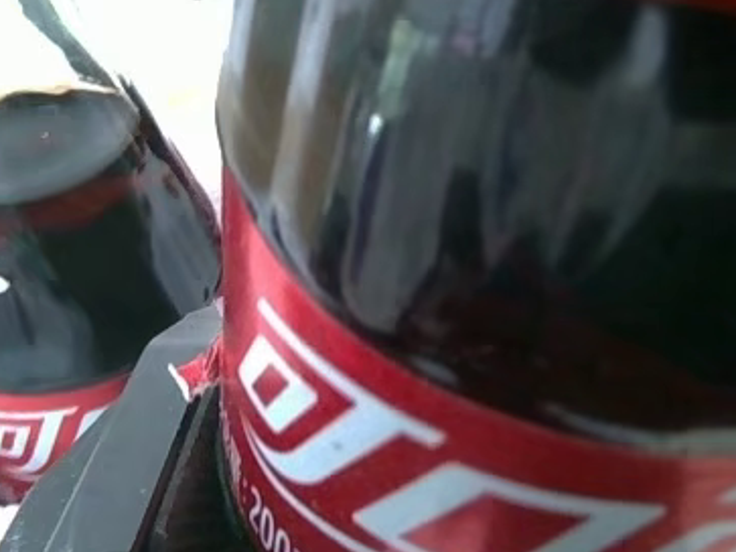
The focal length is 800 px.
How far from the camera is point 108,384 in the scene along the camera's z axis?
0.465ft

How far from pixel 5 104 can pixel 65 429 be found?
0.056 m

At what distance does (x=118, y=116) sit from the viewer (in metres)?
0.136

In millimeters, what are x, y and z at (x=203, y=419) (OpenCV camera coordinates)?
(-14, 12, 70)

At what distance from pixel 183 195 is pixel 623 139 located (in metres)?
0.117

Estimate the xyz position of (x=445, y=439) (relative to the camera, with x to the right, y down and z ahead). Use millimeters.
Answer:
(5, 11, 52)

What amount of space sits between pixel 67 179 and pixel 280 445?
87 mm

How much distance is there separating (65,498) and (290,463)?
0.065 feet

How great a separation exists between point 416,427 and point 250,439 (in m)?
0.016

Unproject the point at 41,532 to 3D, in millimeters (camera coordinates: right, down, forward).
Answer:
(-25, 20, 63)

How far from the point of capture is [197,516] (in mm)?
67

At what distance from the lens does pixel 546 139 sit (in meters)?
0.046

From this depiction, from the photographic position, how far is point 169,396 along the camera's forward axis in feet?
0.237

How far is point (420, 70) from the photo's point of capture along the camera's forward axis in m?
0.047

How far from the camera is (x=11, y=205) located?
0.413 feet

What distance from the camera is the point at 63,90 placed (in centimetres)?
12.7

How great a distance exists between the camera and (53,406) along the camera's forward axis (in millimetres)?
141
